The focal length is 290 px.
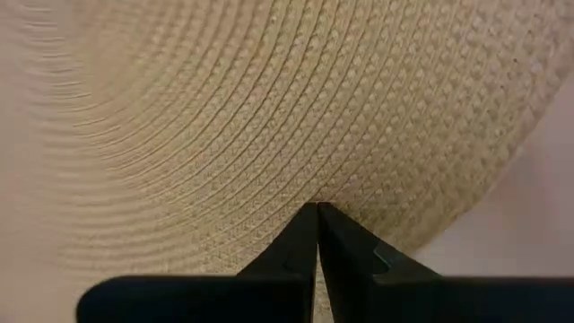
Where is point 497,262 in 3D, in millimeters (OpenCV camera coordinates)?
(66, 32, 92)

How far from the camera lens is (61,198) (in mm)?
128

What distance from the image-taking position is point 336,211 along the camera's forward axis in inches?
3.77

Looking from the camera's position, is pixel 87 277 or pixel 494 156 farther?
pixel 87 277

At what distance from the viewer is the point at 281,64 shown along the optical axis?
9.7cm

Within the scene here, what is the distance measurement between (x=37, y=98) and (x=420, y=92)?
0.490 feet

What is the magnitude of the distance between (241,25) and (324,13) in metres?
0.027

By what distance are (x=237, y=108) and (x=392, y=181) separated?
5.9 centimetres

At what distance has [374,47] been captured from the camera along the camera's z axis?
90 millimetres

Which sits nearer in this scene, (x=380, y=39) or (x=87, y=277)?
(x=380, y=39)

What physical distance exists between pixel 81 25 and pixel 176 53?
4.1 centimetres

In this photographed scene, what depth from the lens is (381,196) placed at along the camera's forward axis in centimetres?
9.9

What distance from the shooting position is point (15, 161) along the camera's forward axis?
13.0 centimetres

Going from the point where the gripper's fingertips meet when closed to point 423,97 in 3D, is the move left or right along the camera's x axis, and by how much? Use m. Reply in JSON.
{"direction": "right", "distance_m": 0.031}

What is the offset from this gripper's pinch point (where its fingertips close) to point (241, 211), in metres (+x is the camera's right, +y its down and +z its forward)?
(-0.028, 0.000, 0.002)

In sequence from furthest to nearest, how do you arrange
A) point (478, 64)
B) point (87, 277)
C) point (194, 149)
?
point (87, 277) → point (194, 149) → point (478, 64)

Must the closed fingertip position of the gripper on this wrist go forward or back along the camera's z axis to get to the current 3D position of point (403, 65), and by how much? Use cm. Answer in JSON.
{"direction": "back", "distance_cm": 2.0}

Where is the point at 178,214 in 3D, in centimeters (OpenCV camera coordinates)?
(-4.4, 2.1, 11.7)

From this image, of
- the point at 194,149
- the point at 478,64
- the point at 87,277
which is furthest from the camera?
the point at 87,277

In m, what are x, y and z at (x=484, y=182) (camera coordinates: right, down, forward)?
(0.061, 0.006, 0.089)

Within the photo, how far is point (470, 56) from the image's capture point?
8.4 cm

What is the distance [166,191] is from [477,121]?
0.112 meters

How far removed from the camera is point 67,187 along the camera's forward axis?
0.415 feet

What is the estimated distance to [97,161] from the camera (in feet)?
0.397

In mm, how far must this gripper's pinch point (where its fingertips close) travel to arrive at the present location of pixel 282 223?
13

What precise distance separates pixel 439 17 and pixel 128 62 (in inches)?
4.22

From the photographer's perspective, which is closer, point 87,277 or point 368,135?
point 368,135
